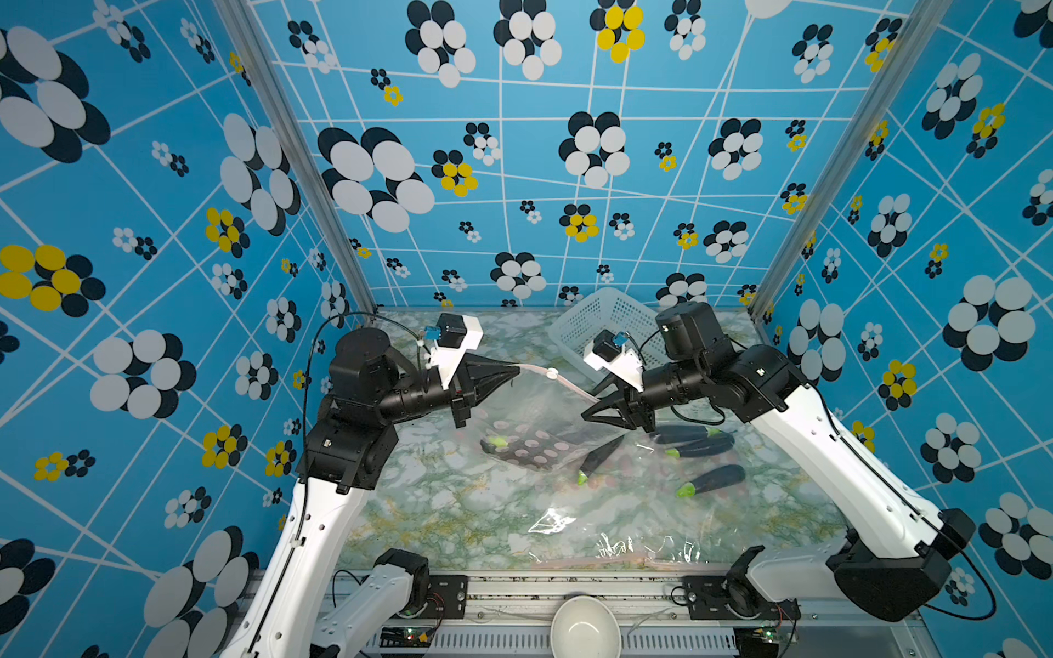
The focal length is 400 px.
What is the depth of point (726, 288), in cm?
121.0
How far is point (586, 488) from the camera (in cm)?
86.5
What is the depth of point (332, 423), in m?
0.459
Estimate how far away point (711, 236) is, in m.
1.080
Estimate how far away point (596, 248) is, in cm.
111.3
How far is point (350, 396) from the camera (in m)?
0.440
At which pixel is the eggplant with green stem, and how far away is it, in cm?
(728, 474), 88.9 cm
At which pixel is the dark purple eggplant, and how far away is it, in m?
(713, 447), 0.910 m
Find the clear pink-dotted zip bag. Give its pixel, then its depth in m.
(715, 494), 0.869 m
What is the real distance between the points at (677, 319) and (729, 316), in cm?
81.2
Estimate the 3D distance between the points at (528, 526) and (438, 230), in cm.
75.7
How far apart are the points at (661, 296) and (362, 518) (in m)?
0.991
